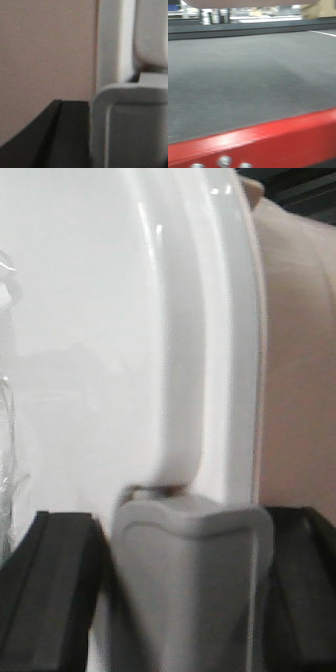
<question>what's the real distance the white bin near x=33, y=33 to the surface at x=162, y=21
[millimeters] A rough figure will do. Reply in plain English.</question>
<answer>The real-world distance between the white bin near x=33, y=33 and the surface at x=162, y=21 is approximately 41 mm.</answer>
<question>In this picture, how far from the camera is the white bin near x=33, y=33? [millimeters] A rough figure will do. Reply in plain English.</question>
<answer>The white bin near x=33, y=33 is at a depth of 120 mm.</answer>
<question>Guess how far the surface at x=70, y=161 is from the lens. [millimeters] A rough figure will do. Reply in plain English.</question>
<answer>The picture puts the surface at x=70, y=161 at a depth of 90 mm.</answer>
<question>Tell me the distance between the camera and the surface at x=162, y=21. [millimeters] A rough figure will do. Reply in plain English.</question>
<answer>The surface at x=162, y=21 appears at a camera distance of 101 mm.</answer>
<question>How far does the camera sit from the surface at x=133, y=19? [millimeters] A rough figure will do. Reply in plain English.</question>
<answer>From the lens, the surface at x=133, y=19 is about 102 mm away.</answer>
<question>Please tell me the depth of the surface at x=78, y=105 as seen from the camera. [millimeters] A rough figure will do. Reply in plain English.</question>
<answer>The distance from the camera to the surface at x=78, y=105 is 107 mm.</answer>
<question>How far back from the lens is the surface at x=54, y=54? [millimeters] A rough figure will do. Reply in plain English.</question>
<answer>The estimated depth of the surface at x=54, y=54 from the camera is 117 mm.</answer>
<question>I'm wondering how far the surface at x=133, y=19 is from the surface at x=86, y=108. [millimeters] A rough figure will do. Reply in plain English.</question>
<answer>The vector from the surface at x=86, y=108 to the surface at x=133, y=19 has a length of 27 mm.</answer>
